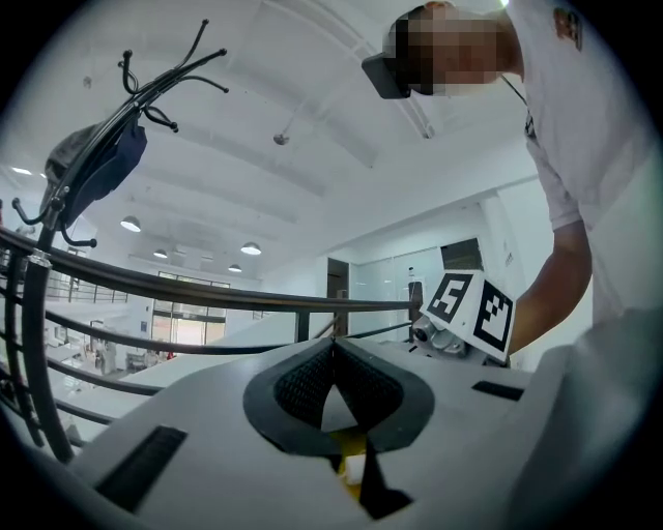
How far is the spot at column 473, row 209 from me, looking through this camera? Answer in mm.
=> The spot at column 473, row 209 sits about 2958 millimeters away.
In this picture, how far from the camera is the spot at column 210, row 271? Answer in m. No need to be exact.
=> About 5.33 meters.
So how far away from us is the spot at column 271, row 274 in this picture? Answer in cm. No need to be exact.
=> Maybe 596 centimeters.
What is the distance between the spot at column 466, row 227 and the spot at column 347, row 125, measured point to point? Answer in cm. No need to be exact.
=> Around 349 centimeters, point to point.
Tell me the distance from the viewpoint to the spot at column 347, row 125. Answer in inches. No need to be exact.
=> The spot at column 347, row 125 sits about 86 inches away.
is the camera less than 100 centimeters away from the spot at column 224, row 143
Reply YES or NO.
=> NO.
